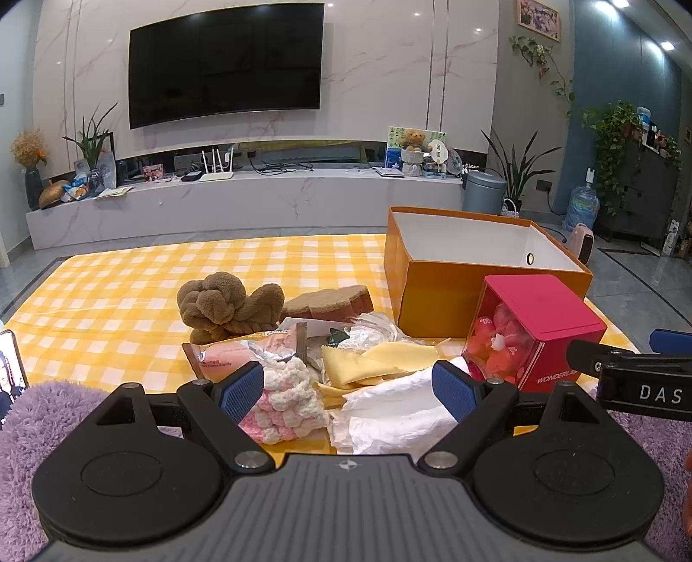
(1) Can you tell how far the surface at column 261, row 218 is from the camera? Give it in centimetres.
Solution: about 180.4 centimetres
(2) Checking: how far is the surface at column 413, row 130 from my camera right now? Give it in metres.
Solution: about 1.795 metres
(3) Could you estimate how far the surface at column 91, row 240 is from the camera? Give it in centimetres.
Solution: about 168.4 centimetres
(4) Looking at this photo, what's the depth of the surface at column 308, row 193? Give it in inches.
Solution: about 69.3 inches
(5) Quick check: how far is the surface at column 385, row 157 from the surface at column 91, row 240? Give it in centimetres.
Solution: about 207.1 centimetres
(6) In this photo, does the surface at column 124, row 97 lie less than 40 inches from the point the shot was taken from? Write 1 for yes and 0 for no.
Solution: 0
